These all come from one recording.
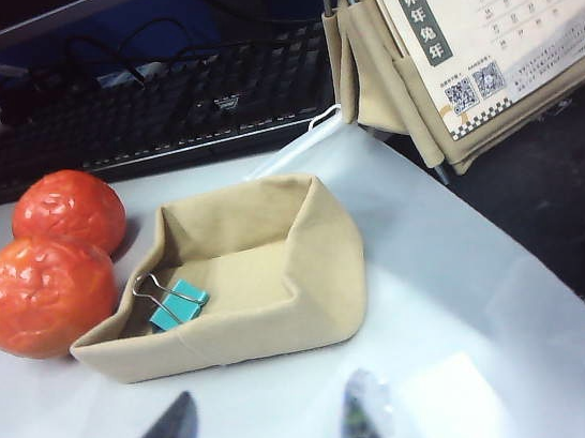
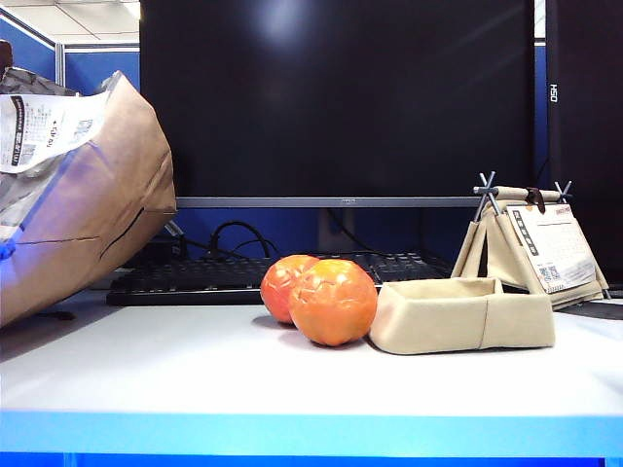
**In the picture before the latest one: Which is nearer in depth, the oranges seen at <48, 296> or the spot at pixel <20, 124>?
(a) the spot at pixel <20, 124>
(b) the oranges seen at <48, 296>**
b

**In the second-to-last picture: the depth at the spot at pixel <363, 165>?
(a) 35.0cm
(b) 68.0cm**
a

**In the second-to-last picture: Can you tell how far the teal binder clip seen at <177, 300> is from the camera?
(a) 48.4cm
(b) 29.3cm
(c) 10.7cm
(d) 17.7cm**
b

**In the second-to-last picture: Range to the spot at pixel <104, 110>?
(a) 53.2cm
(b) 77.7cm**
a

